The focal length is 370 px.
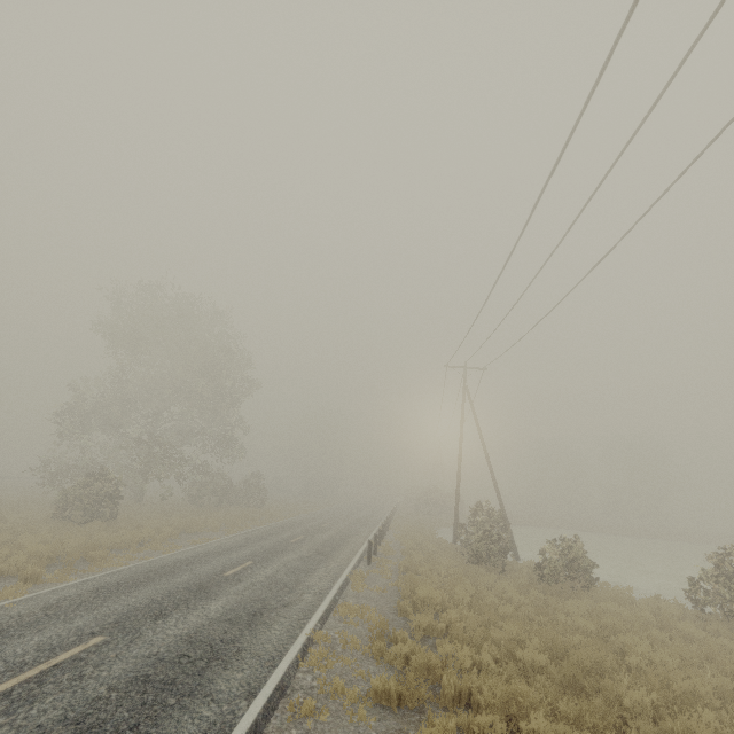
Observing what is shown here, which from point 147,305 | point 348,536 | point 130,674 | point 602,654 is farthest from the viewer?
point 147,305

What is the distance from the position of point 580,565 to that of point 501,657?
837 cm

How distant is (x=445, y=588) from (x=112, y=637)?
33.4 ft

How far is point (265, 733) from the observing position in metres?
5.30

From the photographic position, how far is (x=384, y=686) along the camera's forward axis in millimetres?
6391

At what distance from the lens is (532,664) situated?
848cm

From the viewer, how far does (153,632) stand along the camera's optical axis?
25.0ft

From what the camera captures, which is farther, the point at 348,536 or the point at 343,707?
the point at 348,536

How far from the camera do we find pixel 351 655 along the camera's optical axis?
796 cm

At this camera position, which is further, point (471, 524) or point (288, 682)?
point (471, 524)

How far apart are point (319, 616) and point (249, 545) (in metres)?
9.13

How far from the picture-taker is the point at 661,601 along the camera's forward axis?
13.3 meters

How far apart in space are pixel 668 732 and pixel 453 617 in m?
4.90

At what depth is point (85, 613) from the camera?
27.3ft

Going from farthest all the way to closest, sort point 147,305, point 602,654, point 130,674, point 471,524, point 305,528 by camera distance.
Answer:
1. point 147,305
2. point 305,528
3. point 471,524
4. point 602,654
5. point 130,674

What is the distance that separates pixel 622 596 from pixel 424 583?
265 inches

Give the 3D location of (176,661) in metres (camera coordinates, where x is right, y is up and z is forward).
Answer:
(-3.45, -5.32, 6.63)

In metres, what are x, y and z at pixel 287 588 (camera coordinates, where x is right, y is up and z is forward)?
(-2.48, -6.90, 11.41)

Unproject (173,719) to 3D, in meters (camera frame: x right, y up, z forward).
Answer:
(-2.72, -4.96, 5.16)

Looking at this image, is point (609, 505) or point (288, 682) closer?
point (288, 682)

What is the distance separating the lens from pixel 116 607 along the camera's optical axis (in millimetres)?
8773
